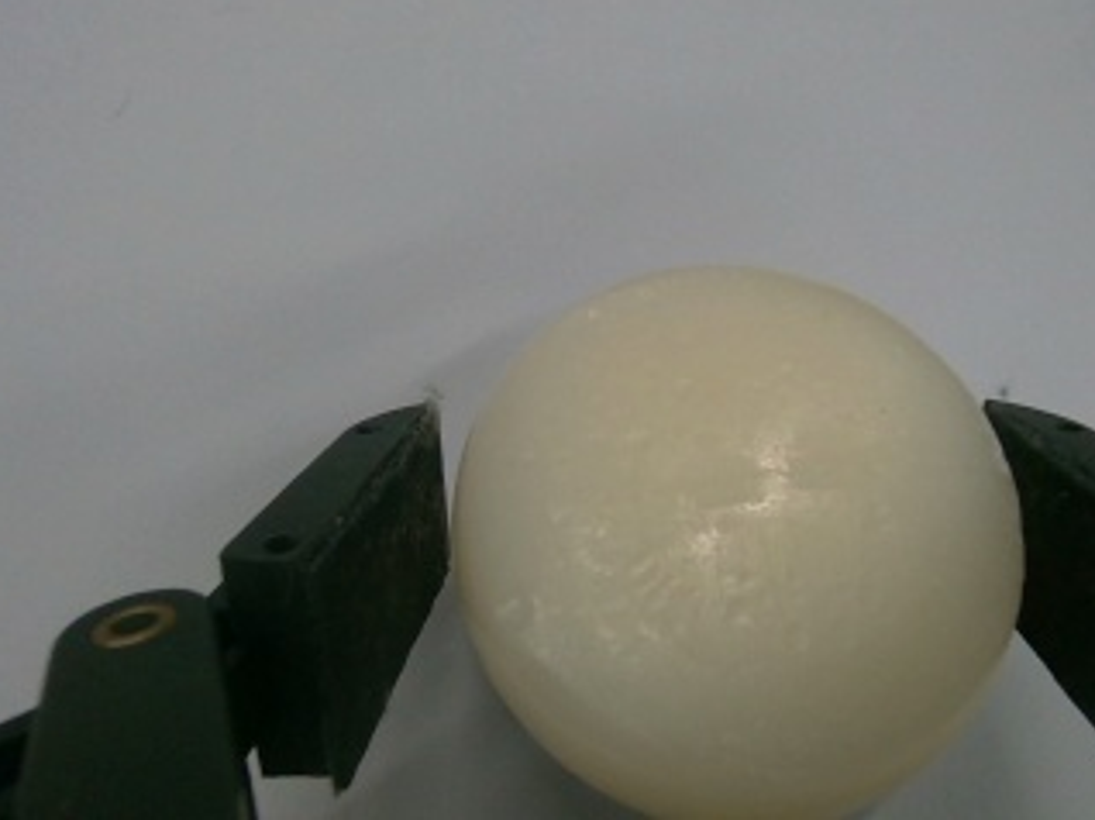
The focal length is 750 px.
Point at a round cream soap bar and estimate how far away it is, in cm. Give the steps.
Location: (738, 515)
Edges: (456, 544), (1020, 544)
Size in pixels = 1020 - 456 = 564 px
Real size ~ 5.6 cm
Depth = focal length * real size / size in pixels = 750 * 5.6 / 564 = 7.4 cm
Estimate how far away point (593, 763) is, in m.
0.065
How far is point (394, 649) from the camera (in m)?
0.078
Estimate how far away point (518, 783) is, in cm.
9.7
